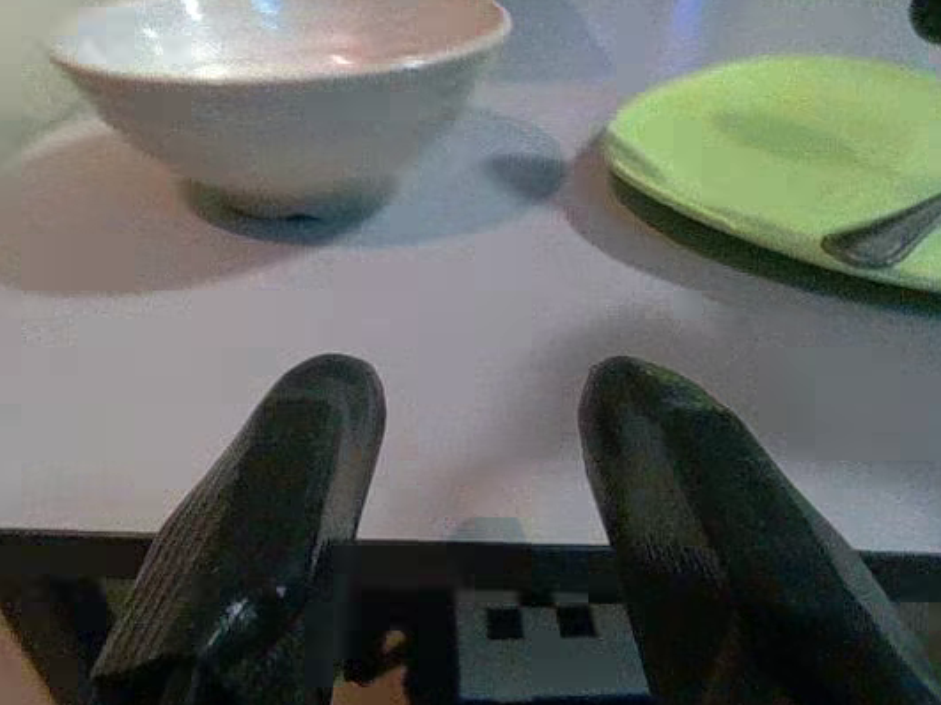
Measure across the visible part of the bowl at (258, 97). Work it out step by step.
Actual span: about 12.2 cm
Endpoints: (87, 97), (468, 97)
Span in the image = 468 - 87 = 381 px
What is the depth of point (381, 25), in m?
0.323
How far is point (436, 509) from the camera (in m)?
0.169
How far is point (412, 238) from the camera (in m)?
0.277
